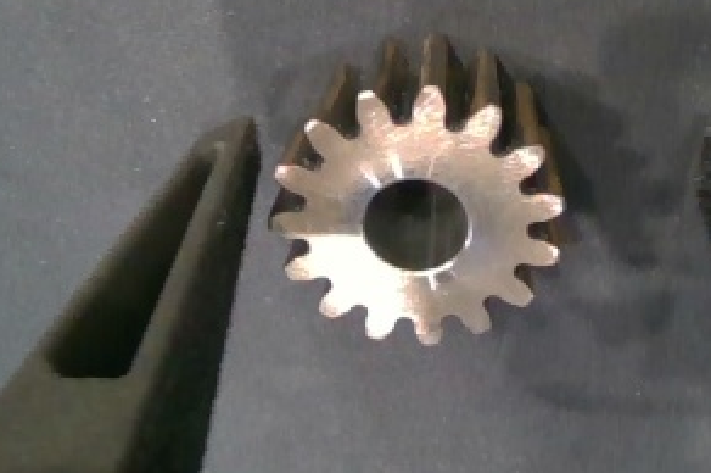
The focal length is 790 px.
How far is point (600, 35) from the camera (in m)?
0.128
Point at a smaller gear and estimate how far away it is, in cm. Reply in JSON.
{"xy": [417, 223], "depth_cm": 12.0}
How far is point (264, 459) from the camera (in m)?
0.173
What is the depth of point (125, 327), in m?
0.089
